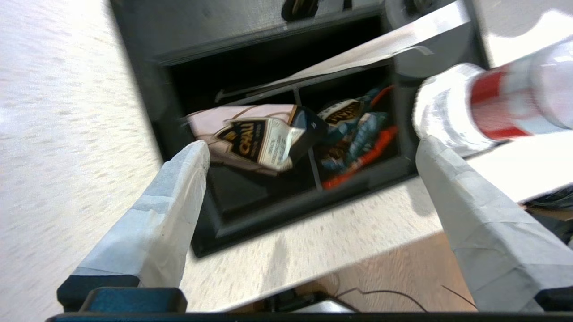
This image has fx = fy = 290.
Next, the distance between the surface at (x=168, y=32) and the pink-and-black sachet near (x=255, y=138). Tell me briefly. Answer: My estimate is 14.8 centimeters.
What depth would a depth sensor at the camera report for the surface at (x=282, y=103)? Tell me briefly. Answer: Somewhere near 19.7 centimeters.
Work out which of the surface at (x=406, y=190) and the pink-and-black sachet near (x=255, y=138) is closer to the camera. Tell me briefly. Answer: The pink-and-black sachet near (x=255, y=138) is nearer.
Estimate depth: the surface at (x=168, y=32). Tell me briefly. Answer: About 27.5 centimeters from the camera.
What's the 3D distance the surface at (x=282, y=103) to the surface at (x=284, y=135)? Tell me briefly. Answer: Straight line: 2.5 centimeters.
What is the distance between the camera and the surface at (x=285, y=43)? Tell me briefly. Answer: 20.7 centimeters or so.
Depth-wise, the surface at (x=284, y=135) or the surface at (x=463, y=98): which comes first? Tell me briefly. Answer: The surface at (x=284, y=135) is nearer.
